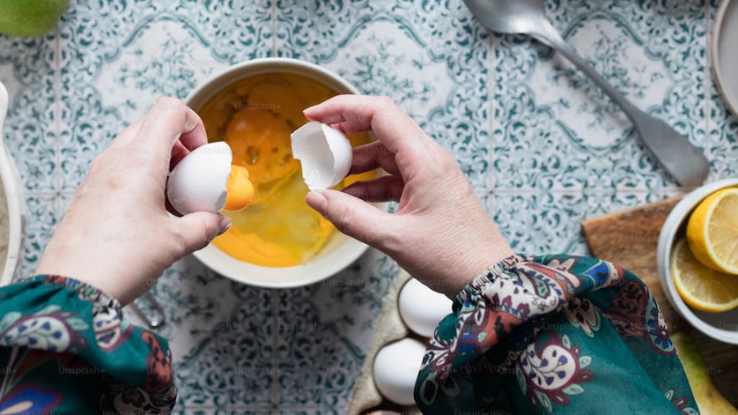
<question>Okay, how far behind the white eggshell at (201, 179) does the white ceramic bowl at (334, 247) sit?</question>
<answer>109 mm</answer>
<question>How far from the camera would you say point (120, 235) is?</question>
<answer>501 mm</answer>
<question>i need the depth for the metal spoon</question>
<answer>694 mm</answer>
<question>From where the camera stands, is point (445, 248) or point (737, 327) closer?</question>
<answer>point (445, 248)</answer>
